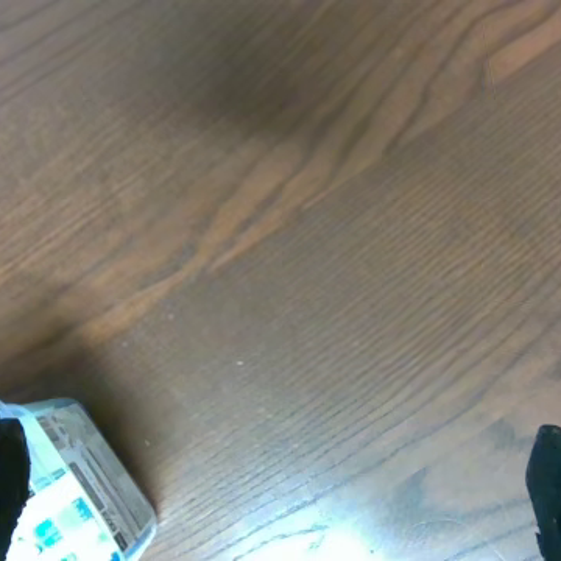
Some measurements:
1. I need to line up with the container at <86, 521>. How far sideways? I need it in millimeters.
left by 105
2. What's the approach distance from the fingertips to the container at <86, 521>? I need it in millimeters. Number only.
123
3. Is it an upward or downward move in the gripper's image to point at the container at <86, 521>?
down
